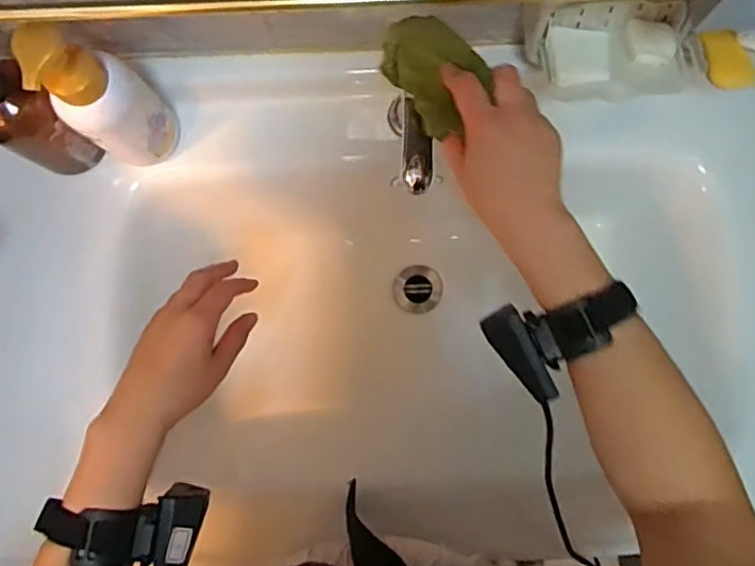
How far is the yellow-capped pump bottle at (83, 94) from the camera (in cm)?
56.0
